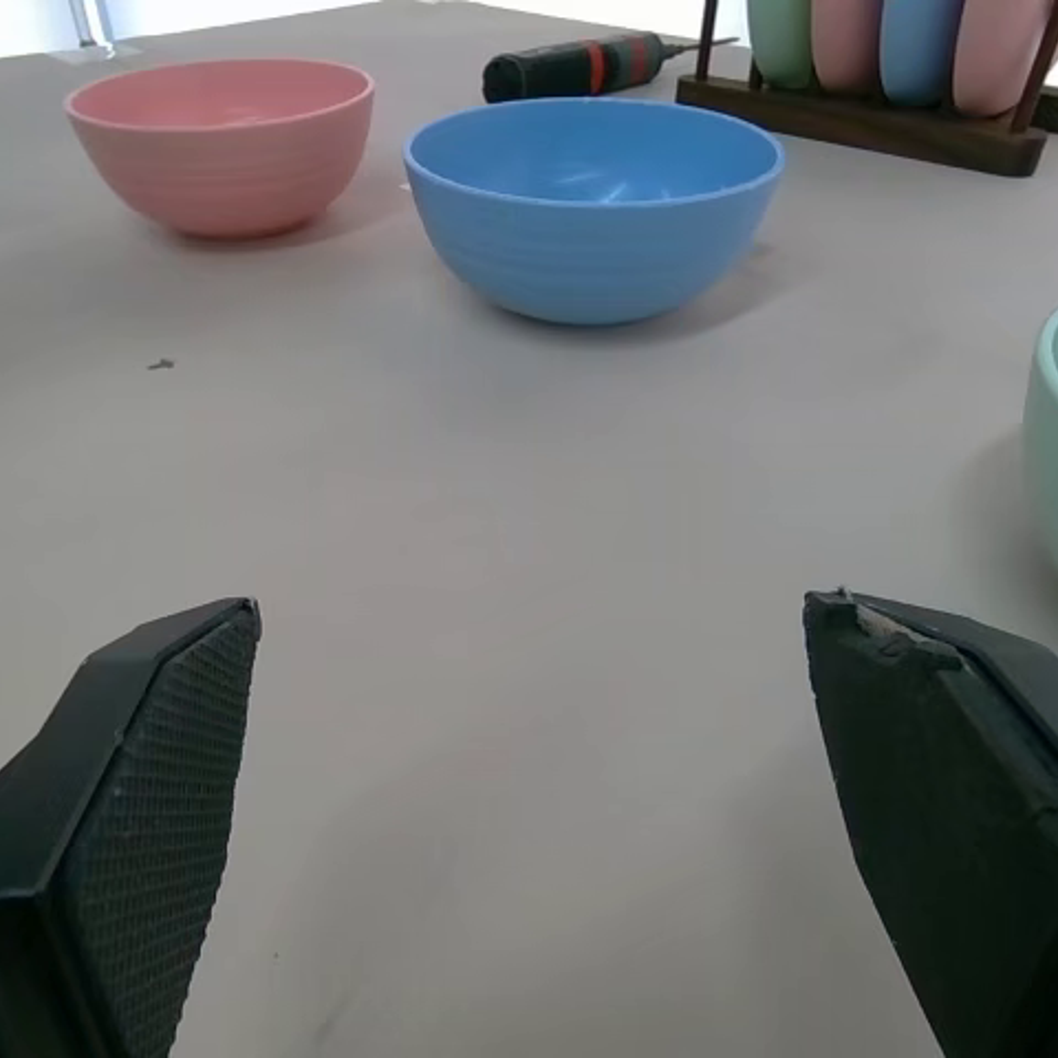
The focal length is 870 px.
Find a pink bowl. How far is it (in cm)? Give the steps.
Pixel: (234, 148)
Endpoints: (84, 148), (362, 148)
Span in pixels = 362 - 84 = 278 px
Physical span ≈ 10.8 cm
Depth = focal length · physical span / span in pixels = 870 · 10.8 / 278 = 33.8 cm
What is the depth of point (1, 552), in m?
0.226
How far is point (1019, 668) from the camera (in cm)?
7.1
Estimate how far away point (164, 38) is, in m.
0.774
